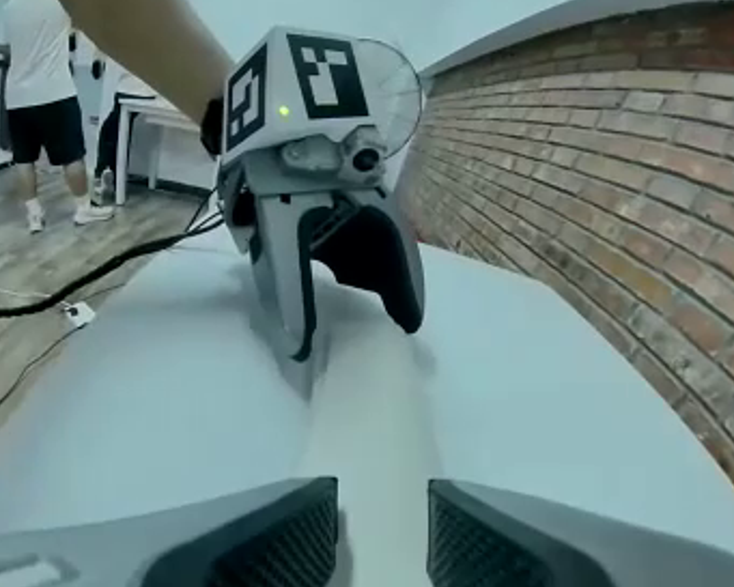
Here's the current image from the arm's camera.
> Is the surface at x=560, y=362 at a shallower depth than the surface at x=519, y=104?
yes
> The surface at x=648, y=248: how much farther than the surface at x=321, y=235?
approx. 226mm
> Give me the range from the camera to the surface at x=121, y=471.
approx. 114mm
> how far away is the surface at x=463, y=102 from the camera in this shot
approx. 1560mm
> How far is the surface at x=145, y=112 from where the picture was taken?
approx. 2176mm
